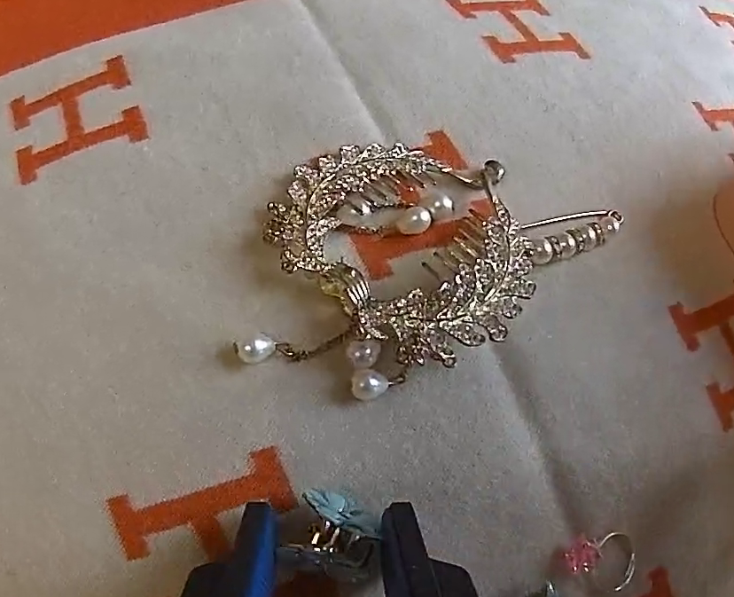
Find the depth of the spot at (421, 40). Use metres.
0.189 metres.
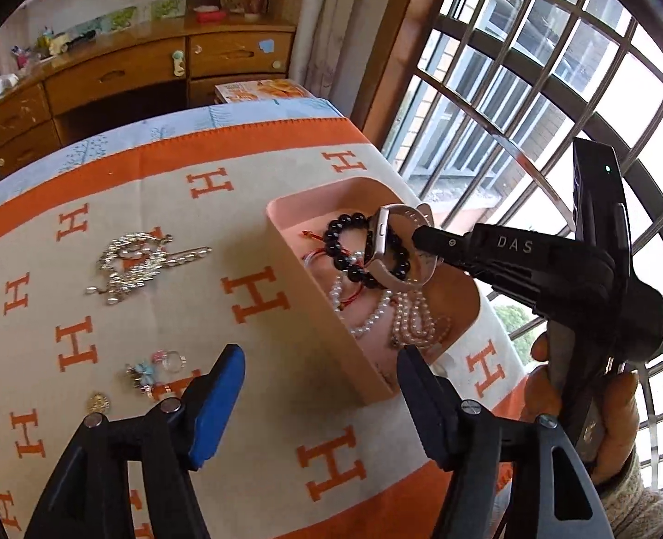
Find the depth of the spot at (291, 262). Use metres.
0.214 metres.
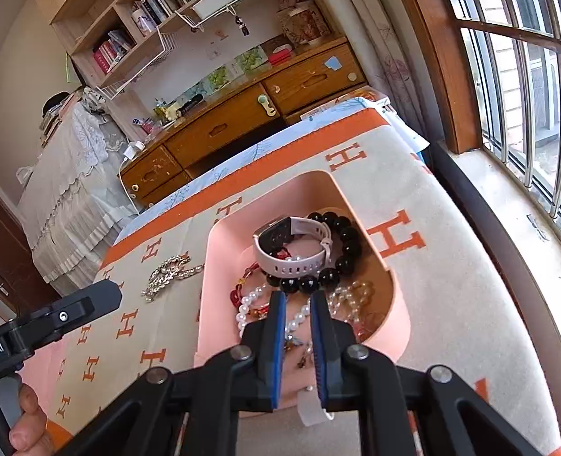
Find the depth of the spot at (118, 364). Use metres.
0.272 metres.
